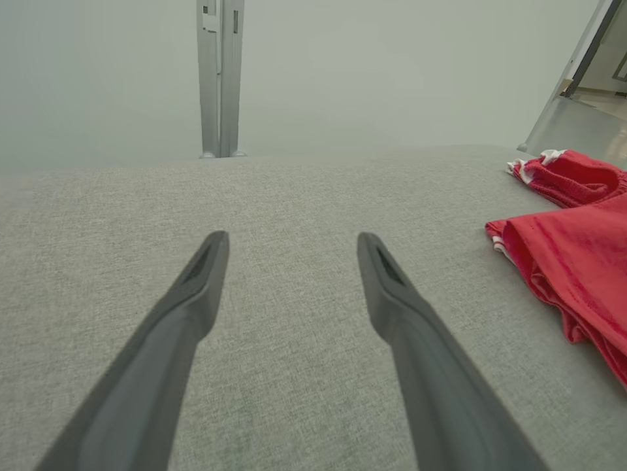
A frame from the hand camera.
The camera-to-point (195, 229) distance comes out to 9.6 inches.
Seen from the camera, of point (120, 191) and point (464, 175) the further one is point (464, 175).
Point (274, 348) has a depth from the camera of 7.0 inches.
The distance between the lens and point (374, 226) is 11.3 inches.
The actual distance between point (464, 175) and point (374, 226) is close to 8.3 inches.
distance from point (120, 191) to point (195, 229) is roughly 3.8 inches
